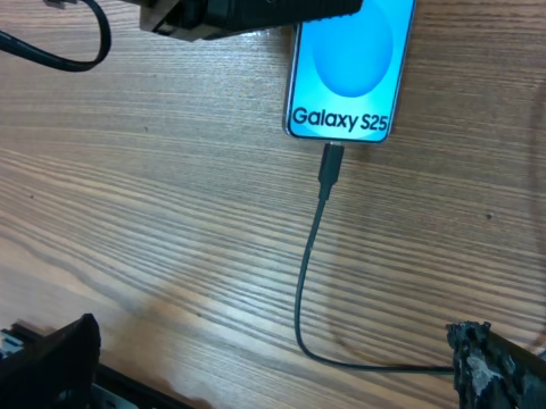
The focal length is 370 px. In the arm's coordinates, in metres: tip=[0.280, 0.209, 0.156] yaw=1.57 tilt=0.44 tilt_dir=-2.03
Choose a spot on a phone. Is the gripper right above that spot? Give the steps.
Phone: pixel (345, 80)
Where the gripper would land: (378, 201)
Offset right in the image ≈ -0.016 m
Offset up in the image ≈ 0.074 m
Image right, in the arm's axes = (cos(yaw), sin(yaw)) = (cos(1.57), sin(1.57)) = (0.001, 1.000)
Image up, in the arm's axes = (-sin(yaw), cos(yaw)) = (-1.000, 0.001)
Move = offset right × image right + offset up × image up = -0.016 × (0.001, 1.000) + 0.074 × (-1.000, 0.001) = (-0.074, -0.016) m
Target = tip + move = (0.280, 0.209) + (-0.074, -0.016) = (0.206, 0.193) m
Distance to move = √((-0.074)² + (-0.016)²) = 0.076 m
Lined up (within 0.02 m)? 0.076 ≥ 0.02, so no
